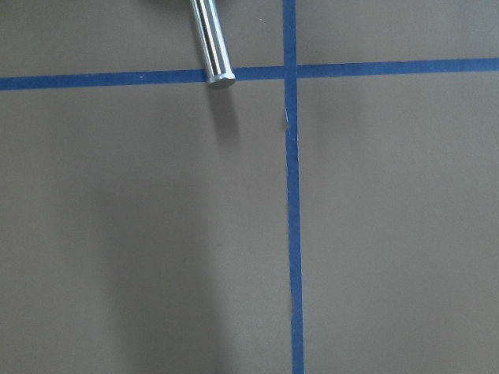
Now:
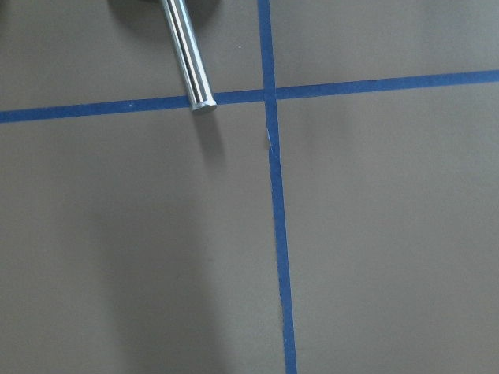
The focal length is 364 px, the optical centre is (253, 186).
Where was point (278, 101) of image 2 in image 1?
[299, 79]
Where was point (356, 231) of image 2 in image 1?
[374, 221]
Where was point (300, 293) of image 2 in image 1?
[311, 283]
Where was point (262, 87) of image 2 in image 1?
[282, 63]
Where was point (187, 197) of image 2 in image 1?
[197, 177]
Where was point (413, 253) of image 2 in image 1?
[432, 247]
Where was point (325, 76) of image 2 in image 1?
[350, 55]
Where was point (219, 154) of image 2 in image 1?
[233, 134]
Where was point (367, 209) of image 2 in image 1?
[387, 198]
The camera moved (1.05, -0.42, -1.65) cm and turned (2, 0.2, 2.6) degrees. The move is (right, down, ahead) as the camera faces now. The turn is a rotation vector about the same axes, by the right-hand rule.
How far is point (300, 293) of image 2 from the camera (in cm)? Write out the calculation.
Same point in image 1: (311, 283)
Lens distortion: small
With the camera's turn undone = (311, 283) rotated by (-2, -0.2, -2.6) degrees = (315, 294)
Disparity in x = 315 - 300 = 15 px
Pixels from centre = 315 - 253 = 62 px
Depth = (focal length × move right - pixels from centre × move ahead) / disparity = (364 × 1.05 - 62 × (-1.65)) / 15 = (382.2 - (-102.3)) / 15 = 484.5 / 15 = 32.3 cm
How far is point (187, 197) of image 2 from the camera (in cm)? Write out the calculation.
Same point in image 1: (197, 177)
Lens distortion: small
With the camera's turn undone = (197, 177) rotated by (-2, -0.2, -2.6) degrees = (196, 192)
Disparity in x = 196 - 187 = 9 px, too small to triangulate
Depth by eye ≈ 31.5 cm
